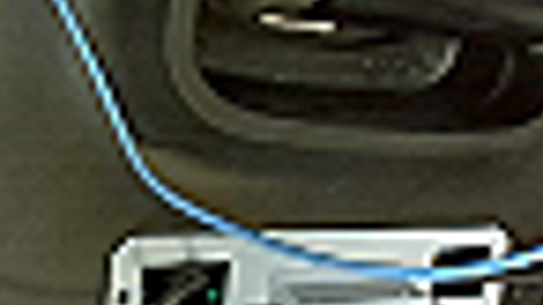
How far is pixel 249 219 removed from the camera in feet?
0.984

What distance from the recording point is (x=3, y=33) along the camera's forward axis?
9.35 inches

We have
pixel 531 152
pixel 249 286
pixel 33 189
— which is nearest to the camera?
pixel 33 189

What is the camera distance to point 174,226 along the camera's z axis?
283 millimetres

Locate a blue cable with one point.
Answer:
(92, 78)

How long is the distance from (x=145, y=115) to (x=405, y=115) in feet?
0.425

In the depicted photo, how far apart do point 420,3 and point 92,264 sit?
0.162 metres

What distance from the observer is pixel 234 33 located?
0.327 m

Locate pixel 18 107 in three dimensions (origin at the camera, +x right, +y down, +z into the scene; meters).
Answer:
(-0.095, -0.017, 0.244)

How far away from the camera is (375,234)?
33.3cm

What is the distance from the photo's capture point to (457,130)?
12.60 inches

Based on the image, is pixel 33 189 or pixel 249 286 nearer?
pixel 33 189

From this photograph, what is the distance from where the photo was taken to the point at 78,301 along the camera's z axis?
10.55 inches

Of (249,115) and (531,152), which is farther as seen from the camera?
(531,152)

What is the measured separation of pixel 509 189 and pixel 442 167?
0.170 ft

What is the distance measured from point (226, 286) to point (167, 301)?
0.043 meters

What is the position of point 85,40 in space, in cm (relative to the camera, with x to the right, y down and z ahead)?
(-6.9, -4.2, 24.5)

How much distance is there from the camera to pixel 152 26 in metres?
0.254
